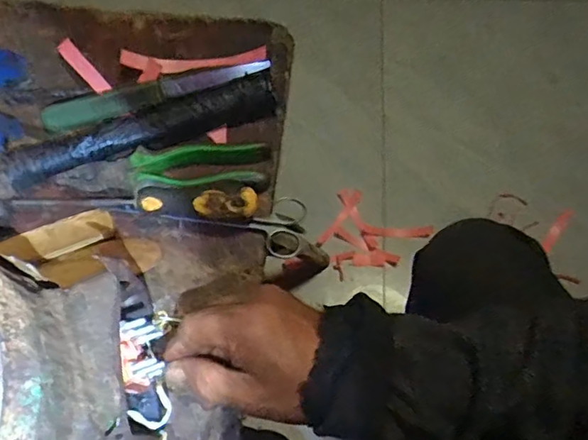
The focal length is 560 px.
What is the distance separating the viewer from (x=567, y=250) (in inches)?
49.20

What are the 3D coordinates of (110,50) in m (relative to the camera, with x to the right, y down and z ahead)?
(-0.199, -0.184, 0.610)

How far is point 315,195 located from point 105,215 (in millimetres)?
698

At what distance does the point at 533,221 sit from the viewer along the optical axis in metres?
1.196

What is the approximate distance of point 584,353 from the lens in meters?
0.346

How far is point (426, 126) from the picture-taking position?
49.07 inches

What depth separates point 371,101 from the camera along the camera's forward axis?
4.329 ft

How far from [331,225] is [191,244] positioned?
0.681m

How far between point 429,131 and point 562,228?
0.349 meters

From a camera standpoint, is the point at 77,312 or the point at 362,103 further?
the point at 362,103

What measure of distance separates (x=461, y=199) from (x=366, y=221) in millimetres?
236

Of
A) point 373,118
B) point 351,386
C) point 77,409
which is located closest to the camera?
point 77,409

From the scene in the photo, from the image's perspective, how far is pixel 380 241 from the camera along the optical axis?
1.149 meters

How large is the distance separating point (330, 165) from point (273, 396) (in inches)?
34.44

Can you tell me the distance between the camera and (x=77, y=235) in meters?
0.510

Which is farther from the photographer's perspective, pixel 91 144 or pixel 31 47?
pixel 31 47

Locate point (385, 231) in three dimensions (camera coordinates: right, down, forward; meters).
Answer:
(0.184, 0.024, 1.133)

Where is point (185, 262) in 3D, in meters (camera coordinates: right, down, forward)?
(-0.099, 0.039, 0.516)

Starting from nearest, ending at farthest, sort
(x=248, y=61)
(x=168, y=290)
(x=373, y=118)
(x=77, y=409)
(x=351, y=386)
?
(x=77, y=409) < (x=351, y=386) < (x=168, y=290) < (x=248, y=61) < (x=373, y=118)

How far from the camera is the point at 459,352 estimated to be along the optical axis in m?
0.344

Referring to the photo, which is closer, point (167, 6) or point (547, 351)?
point (547, 351)

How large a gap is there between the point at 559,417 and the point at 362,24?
1.232 m

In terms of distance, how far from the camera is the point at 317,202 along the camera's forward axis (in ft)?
3.876
